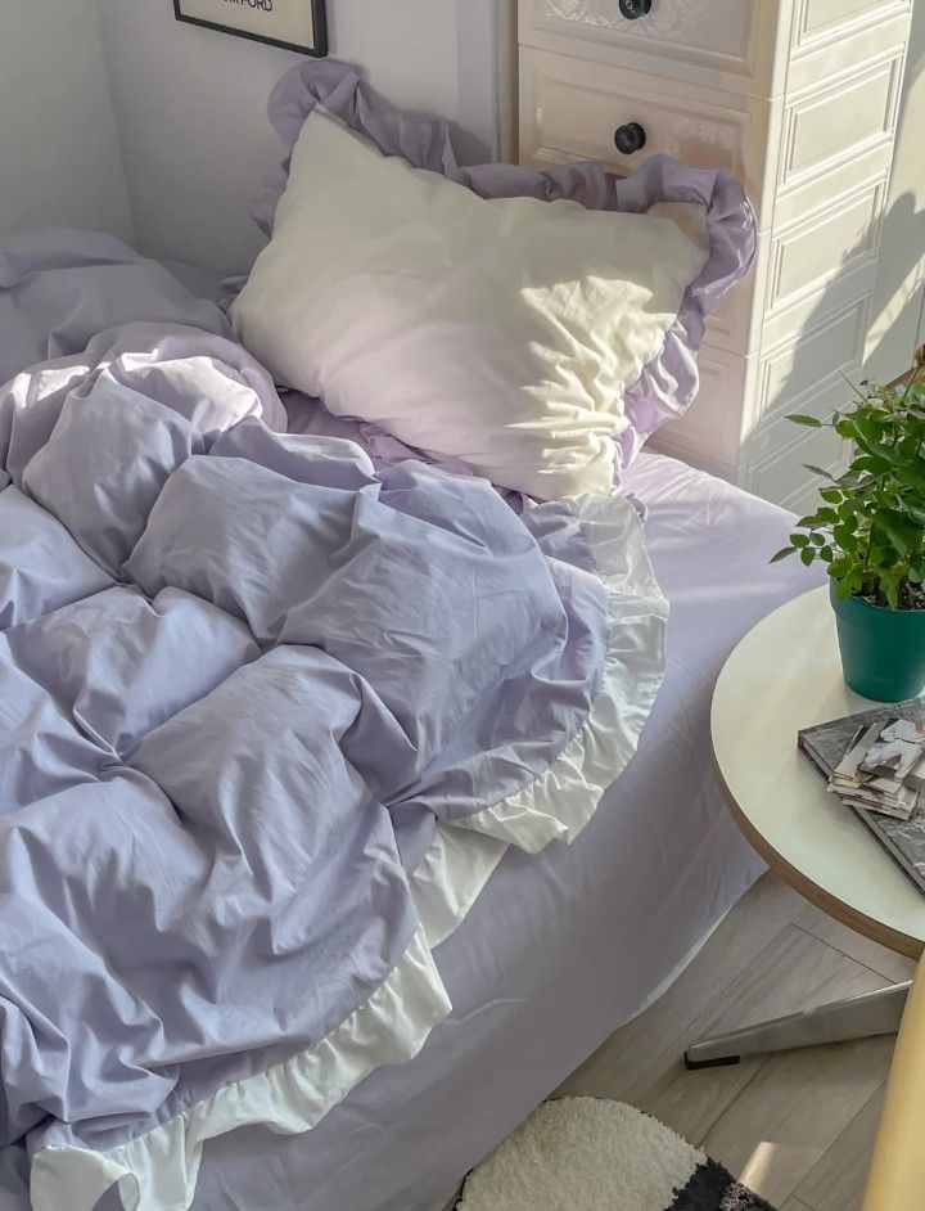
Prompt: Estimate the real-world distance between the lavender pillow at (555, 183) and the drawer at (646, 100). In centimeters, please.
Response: 19.5

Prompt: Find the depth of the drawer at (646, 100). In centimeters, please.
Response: 317.3

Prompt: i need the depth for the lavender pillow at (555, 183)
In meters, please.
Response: 3.274

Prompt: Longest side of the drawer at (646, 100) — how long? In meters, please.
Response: 0.389

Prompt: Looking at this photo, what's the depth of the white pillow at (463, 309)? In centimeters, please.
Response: 312.3

